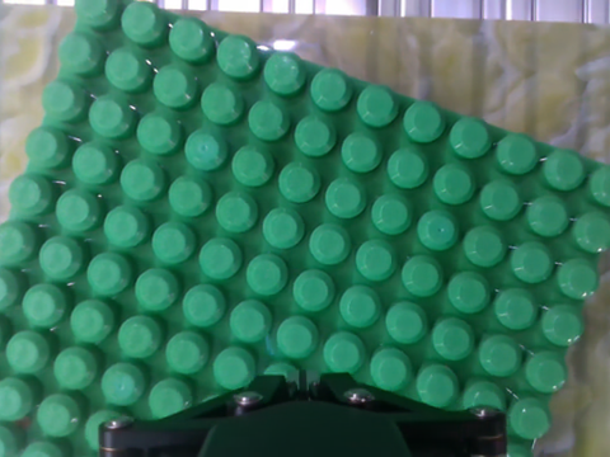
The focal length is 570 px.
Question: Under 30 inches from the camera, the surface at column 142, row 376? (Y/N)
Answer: Y

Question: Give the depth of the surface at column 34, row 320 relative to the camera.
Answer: 14.5 inches.

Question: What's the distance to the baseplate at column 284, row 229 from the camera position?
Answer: 14.5 inches or so.

